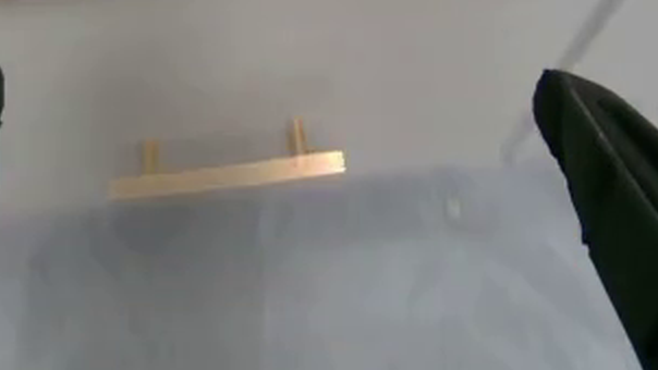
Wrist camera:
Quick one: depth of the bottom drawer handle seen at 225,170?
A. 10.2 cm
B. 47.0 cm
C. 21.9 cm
B.
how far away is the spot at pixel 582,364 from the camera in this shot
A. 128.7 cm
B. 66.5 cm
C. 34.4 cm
B.
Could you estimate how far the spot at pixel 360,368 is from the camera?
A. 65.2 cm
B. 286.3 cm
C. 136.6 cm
A.
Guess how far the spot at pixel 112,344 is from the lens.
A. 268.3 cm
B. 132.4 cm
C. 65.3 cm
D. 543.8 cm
C.
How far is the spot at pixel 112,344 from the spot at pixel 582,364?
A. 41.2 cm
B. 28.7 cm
A.
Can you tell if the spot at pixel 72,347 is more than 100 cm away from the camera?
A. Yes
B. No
B.
